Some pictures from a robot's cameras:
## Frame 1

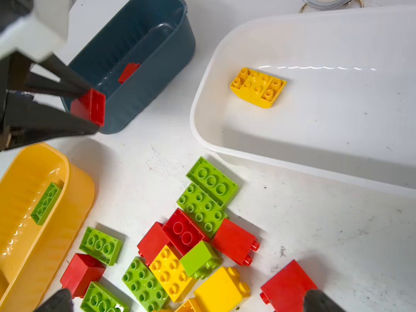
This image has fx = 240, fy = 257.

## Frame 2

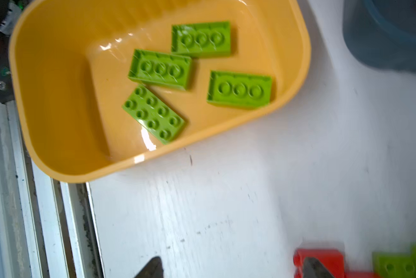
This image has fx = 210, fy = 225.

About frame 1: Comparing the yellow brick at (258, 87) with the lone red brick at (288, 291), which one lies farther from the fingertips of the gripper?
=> yellow brick
